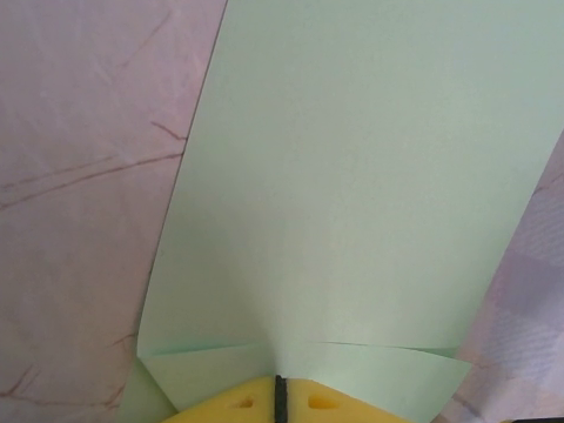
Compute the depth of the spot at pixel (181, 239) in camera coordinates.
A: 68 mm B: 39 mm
A
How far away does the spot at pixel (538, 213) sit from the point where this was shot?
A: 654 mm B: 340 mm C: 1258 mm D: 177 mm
D
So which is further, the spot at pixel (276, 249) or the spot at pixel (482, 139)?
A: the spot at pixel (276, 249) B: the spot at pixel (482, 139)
B
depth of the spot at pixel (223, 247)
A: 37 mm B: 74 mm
B
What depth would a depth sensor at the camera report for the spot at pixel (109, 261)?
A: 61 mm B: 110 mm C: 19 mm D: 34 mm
A
